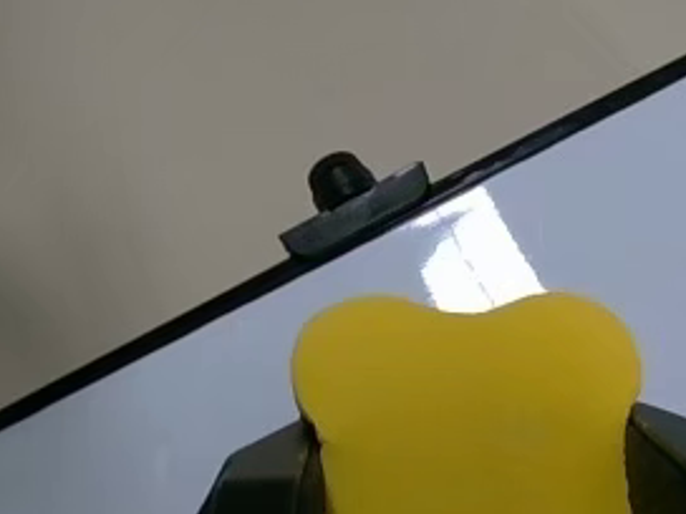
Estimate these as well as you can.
The distance from the camera to point (482, 212) is 14 cm.
Relative to the camera, point (331, 265) sits at a depth of 14 cm.
Looking through the camera, point (619, 429) is about 10 cm away.
A string stretched from point (331, 265) to point (465, 389) would measure 4 cm.
The camera is separated from point (465, 389) by 10 cm.
The distance separating point (513, 351) and point (482, 212) is roughly 4 cm.
From the lens, point (301, 447) is about 9 cm away.
